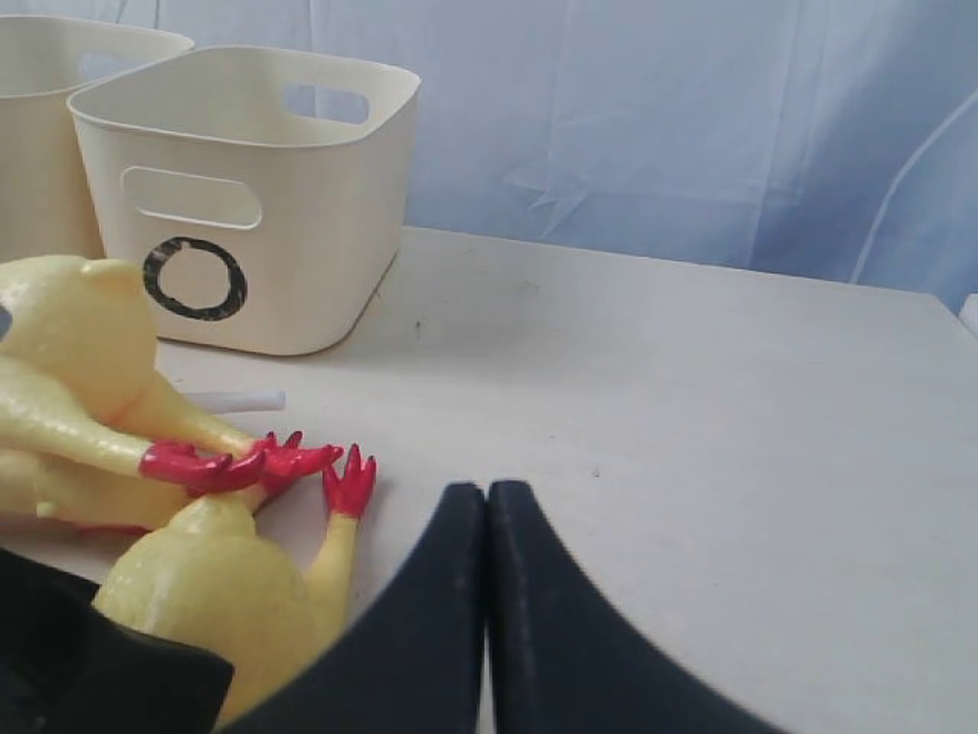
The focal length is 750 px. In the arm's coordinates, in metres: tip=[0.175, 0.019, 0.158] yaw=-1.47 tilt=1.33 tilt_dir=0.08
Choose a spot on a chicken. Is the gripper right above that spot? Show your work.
Chicken: at (205, 584)
Spot straight below the gripper: below the image
Gap right in the image ≈ -0.076 m
Gap up in the image ≈ 0.073 m
Image right, in the arm's axes = (cos(yaw), sin(yaw)) = (cos(-1.47), sin(-1.47)) = (0.101, -0.995)
Image up, in the arm's axes = (-sin(yaw), cos(yaw)) = (0.995, 0.101)
Move = gap right × image right + gap up × image up = -0.076 × (0.101, -0.995) + 0.073 × (0.995, 0.101) = (0.065, 0.083) m
Target = tip + move = (0.175, 0.019) + (0.065, 0.083) = (0.240, 0.102) m
Distance to move = √(0.065² + 0.083²) = 0.105 m
Lined up (within 0.02 m)? 0.105 ≥ 0.02, so no
